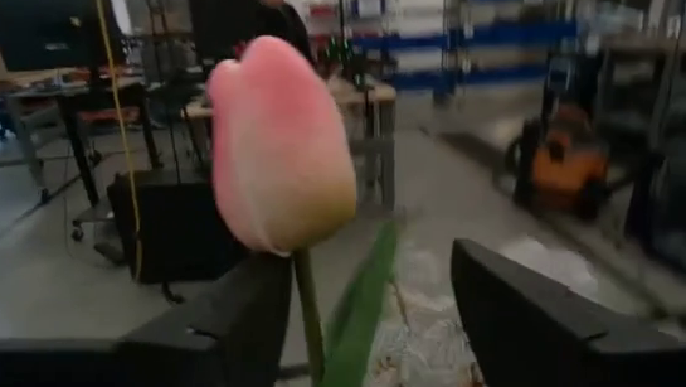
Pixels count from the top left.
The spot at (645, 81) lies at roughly 3.3 m from the camera.
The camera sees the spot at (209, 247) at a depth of 2.2 m.
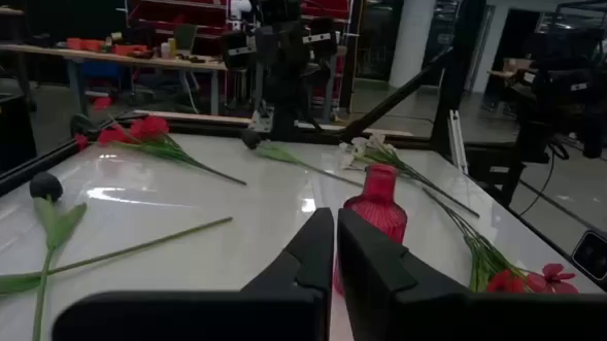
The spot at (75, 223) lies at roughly 0.4 m from the camera.
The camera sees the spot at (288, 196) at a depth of 0.5 m.
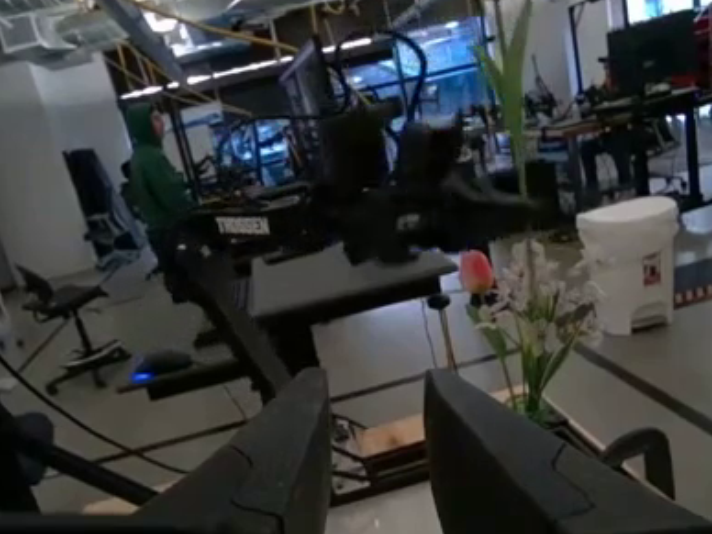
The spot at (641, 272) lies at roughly 3.0 m from the camera.
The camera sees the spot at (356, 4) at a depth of 5.8 m.
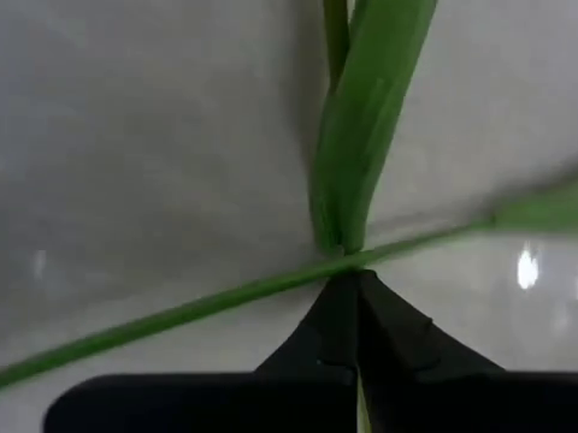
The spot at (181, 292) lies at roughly 0.1 m from the camera.
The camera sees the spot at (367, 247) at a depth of 0.1 m.
